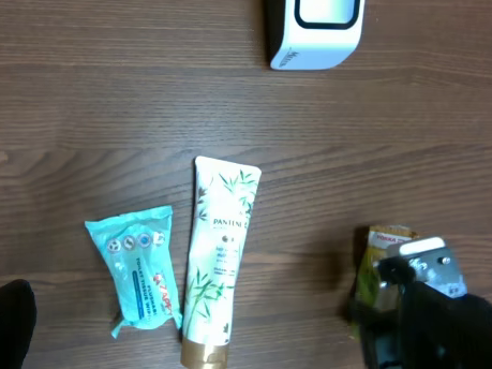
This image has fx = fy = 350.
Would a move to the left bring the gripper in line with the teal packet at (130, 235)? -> yes
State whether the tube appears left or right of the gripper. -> right
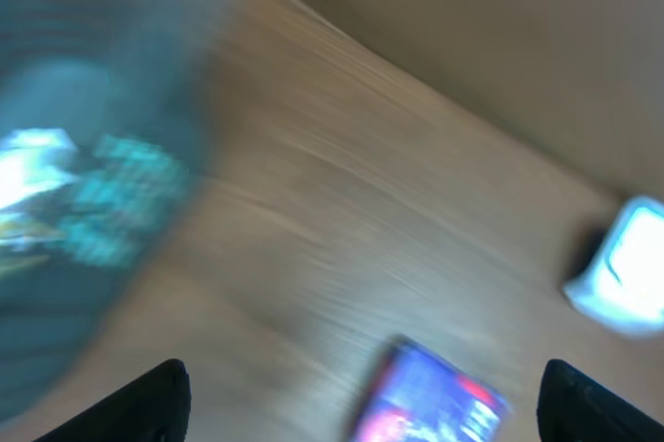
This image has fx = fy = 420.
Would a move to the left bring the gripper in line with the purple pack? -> no
